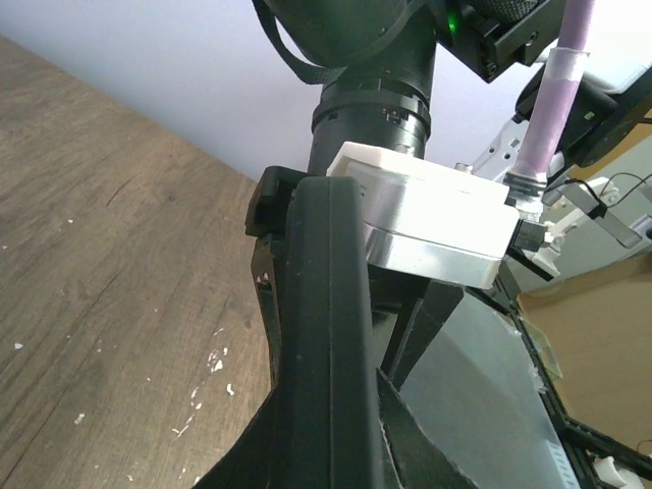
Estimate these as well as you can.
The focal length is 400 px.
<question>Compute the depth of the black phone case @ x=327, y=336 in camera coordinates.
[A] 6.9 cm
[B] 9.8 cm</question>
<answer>A</answer>
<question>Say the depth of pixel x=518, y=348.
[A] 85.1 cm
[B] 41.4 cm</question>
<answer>A</answer>
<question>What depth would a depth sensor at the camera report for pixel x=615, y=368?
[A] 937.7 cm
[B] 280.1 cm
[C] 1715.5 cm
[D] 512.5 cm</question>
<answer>B</answer>
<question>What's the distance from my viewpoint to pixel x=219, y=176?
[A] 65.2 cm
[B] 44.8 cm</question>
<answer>A</answer>
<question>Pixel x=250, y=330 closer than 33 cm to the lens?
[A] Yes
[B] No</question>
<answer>B</answer>
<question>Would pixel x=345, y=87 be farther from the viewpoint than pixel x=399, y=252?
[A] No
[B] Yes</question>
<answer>B</answer>
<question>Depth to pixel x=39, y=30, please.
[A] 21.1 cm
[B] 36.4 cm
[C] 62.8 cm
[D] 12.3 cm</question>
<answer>C</answer>
